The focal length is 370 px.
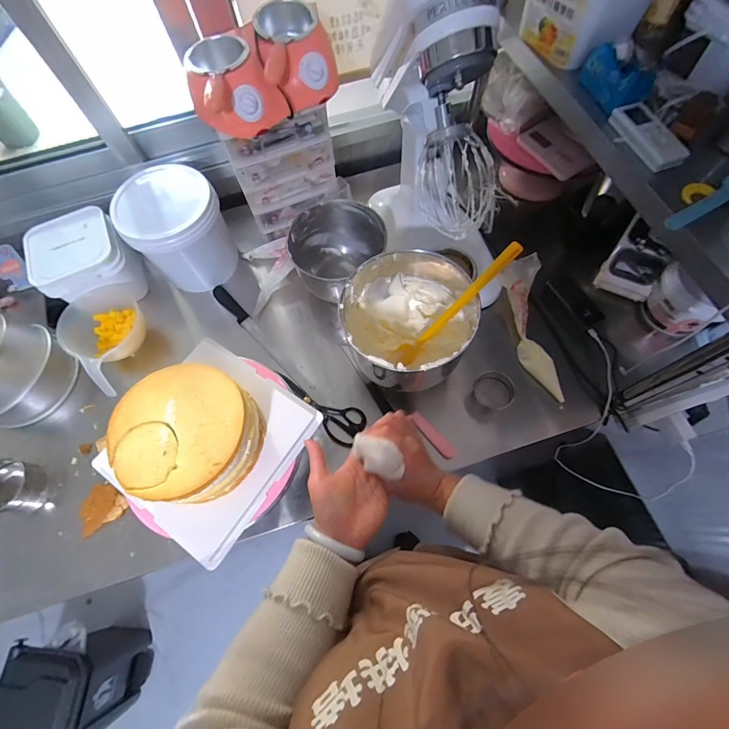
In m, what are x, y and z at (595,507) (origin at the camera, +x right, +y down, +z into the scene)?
(0.718, 0.445, 1.137)

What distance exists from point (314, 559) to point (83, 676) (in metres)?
1.006

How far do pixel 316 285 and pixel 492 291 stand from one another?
1.242 feet

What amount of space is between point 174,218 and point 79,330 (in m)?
0.310

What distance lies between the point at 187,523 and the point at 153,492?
0.094 meters

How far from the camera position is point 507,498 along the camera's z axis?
0.461 metres

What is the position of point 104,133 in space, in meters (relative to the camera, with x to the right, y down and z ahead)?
(-0.513, -0.455, 0.723)

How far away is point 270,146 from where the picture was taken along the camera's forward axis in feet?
2.237

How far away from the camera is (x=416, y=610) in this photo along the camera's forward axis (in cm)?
29.6

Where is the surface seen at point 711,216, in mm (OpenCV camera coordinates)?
(454, -194, 479)

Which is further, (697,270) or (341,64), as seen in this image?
(341,64)

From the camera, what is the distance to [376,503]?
18.09 inches

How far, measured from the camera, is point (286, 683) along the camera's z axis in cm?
33.1

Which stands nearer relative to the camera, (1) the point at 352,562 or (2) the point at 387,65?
(1) the point at 352,562

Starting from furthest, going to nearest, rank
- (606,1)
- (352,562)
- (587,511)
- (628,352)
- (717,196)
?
1. (587,511)
2. (628,352)
3. (606,1)
4. (717,196)
5. (352,562)

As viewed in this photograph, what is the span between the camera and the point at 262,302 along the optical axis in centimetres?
81.5

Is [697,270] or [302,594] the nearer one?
[302,594]

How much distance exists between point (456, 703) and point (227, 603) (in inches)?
50.10

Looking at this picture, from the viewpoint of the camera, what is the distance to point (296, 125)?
66.7 cm

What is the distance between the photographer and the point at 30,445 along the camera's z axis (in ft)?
2.633

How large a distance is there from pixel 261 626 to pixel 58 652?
39.29 inches

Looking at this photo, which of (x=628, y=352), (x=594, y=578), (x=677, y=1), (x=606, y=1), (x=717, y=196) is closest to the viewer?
(x=594, y=578)

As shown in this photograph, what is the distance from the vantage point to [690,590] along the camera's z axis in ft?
1.027
